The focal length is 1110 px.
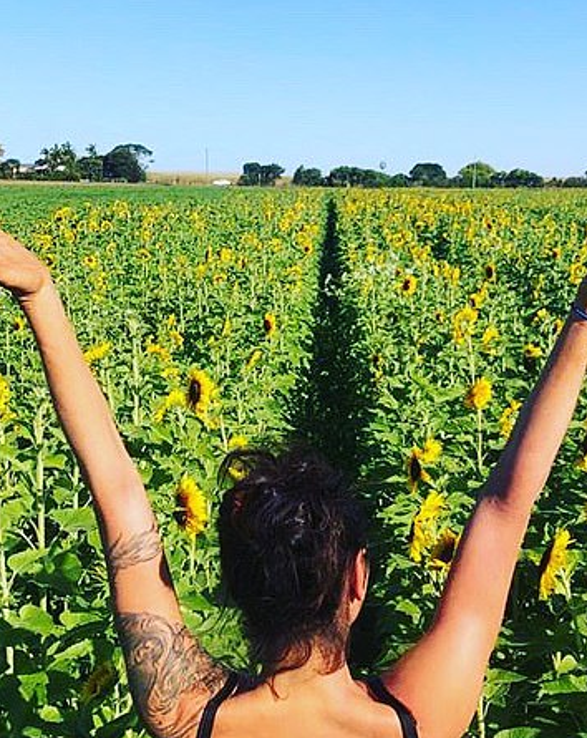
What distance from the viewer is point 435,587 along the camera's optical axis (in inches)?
176

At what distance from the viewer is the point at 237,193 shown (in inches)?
2529

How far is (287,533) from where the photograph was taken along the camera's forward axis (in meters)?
1.85

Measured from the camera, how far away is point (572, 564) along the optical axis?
4810mm

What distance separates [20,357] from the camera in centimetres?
1141

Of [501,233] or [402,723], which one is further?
[501,233]

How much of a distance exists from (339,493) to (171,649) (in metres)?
0.41

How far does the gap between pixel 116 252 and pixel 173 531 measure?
1820 cm

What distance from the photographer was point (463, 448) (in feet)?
25.4

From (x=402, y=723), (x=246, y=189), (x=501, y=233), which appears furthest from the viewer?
(x=246, y=189)

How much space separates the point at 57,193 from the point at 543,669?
6259 centimetres

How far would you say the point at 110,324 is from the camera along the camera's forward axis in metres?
12.5

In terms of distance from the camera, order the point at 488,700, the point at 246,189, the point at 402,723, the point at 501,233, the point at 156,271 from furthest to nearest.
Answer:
1. the point at 246,189
2. the point at 501,233
3. the point at 156,271
4. the point at 488,700
5. the point at 402,723

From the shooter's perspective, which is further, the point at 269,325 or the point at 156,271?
the point at 156,271

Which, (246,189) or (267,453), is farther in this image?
(246,189)

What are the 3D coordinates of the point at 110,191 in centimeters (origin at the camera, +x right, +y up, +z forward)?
(-1131, 1093, 6964)

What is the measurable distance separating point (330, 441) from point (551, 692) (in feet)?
23.1

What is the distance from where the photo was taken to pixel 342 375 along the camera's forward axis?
13647mm

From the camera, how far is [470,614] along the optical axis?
1961mm

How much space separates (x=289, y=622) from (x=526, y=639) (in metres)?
3.63

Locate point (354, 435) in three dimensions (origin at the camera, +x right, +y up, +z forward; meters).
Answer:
(0.59, -0.65, 10.84)

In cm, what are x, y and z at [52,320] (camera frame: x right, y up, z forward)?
(-47, 9, 220)

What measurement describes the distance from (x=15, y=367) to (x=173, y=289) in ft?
18.1
